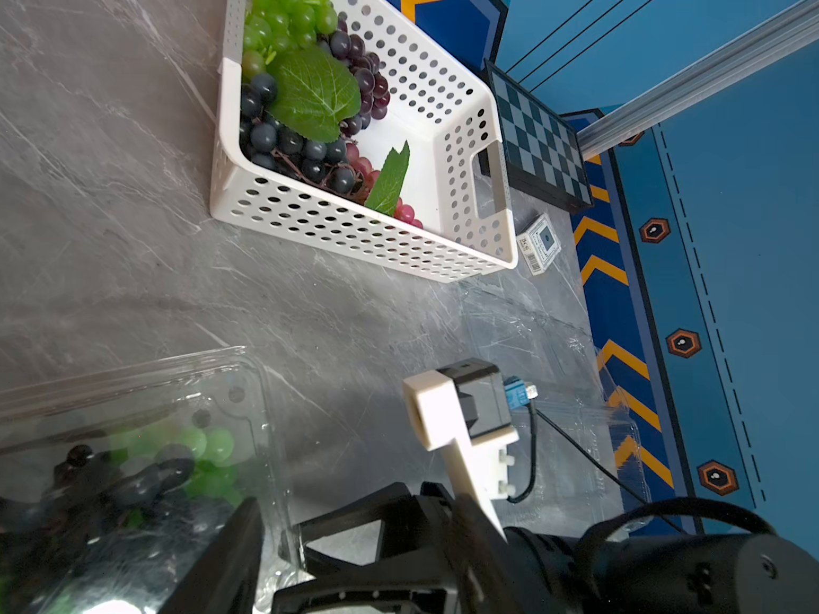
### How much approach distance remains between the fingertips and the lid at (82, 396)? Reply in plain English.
Looks like 9.6 centimetres.

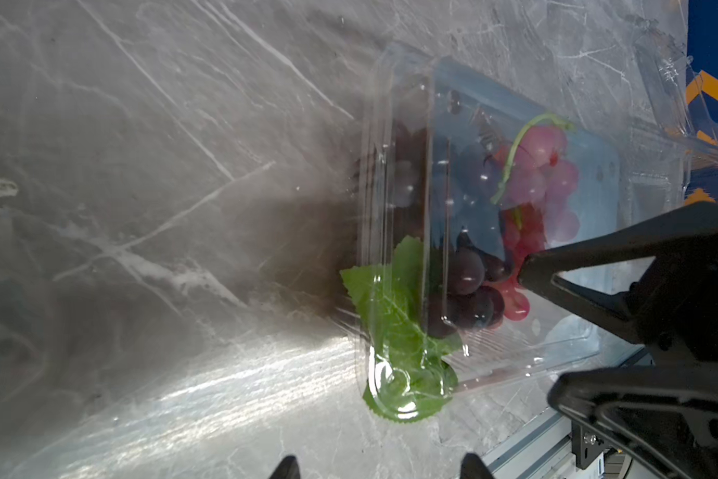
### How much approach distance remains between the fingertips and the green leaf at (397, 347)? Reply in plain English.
Looks like 4.5 centimetres.

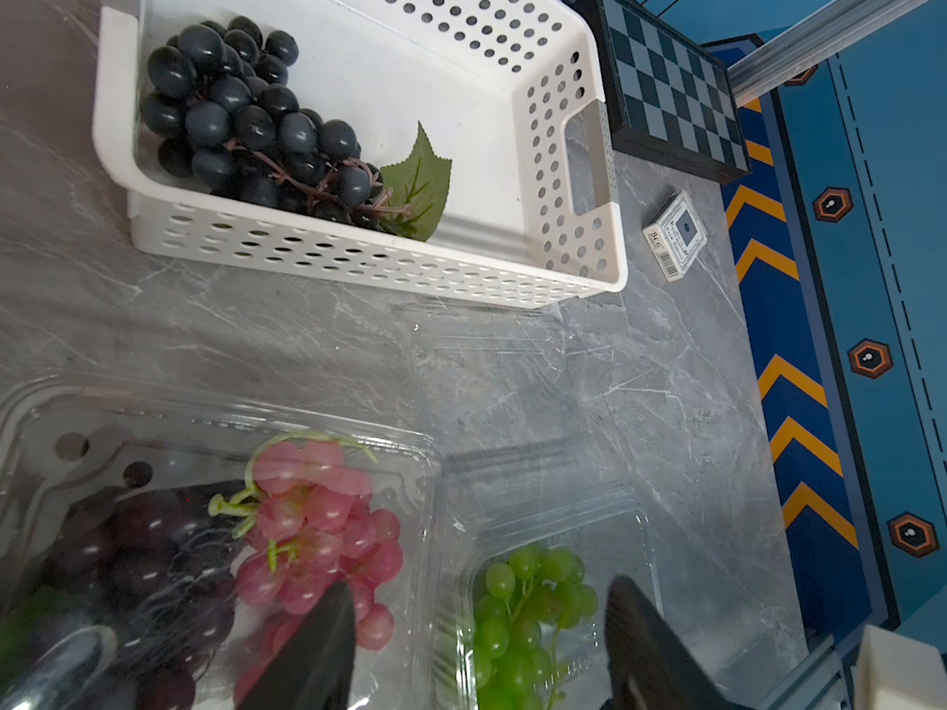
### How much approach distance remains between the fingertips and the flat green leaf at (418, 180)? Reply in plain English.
Looks like 23.6 centimetres.

